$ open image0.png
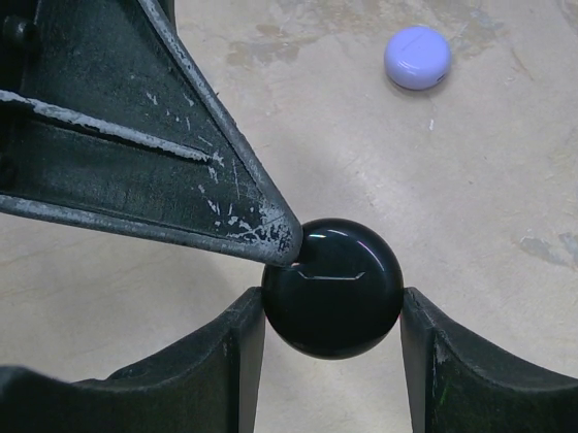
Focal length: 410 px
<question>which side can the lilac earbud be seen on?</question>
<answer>right</answer>
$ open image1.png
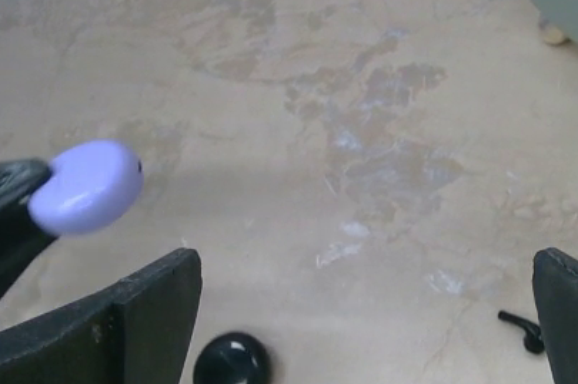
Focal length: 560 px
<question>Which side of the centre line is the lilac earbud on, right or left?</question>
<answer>left</answer>
